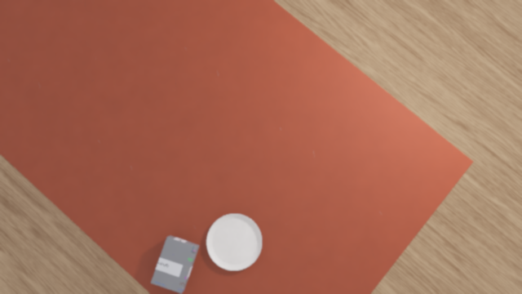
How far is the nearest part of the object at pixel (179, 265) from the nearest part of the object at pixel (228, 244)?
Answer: 22 millimeters
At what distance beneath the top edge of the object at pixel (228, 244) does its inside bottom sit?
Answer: 9 millimeters
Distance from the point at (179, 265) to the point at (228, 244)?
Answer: 142 millimeters
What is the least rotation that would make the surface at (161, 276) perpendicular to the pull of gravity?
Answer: 0°
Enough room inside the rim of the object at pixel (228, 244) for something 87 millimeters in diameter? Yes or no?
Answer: yes
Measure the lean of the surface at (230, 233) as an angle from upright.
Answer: 90°
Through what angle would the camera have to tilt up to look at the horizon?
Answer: 82°
